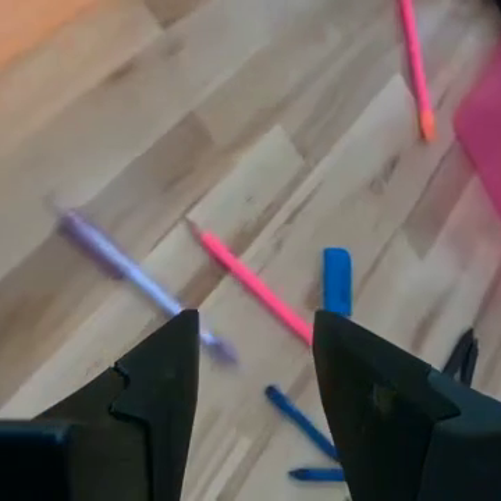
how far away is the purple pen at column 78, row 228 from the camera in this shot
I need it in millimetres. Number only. 238
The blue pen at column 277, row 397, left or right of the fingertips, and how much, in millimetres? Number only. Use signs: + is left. -25
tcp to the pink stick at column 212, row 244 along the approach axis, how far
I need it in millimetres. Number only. 166
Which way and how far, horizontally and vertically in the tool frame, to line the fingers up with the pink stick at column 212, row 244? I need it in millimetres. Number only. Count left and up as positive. 17, -33
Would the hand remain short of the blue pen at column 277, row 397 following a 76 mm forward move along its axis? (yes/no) Yes
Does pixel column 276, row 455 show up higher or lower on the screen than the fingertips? Lower
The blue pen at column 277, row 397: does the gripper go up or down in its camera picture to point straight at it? down
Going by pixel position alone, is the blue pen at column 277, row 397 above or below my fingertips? Below
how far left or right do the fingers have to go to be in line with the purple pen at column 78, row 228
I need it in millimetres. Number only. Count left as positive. 87
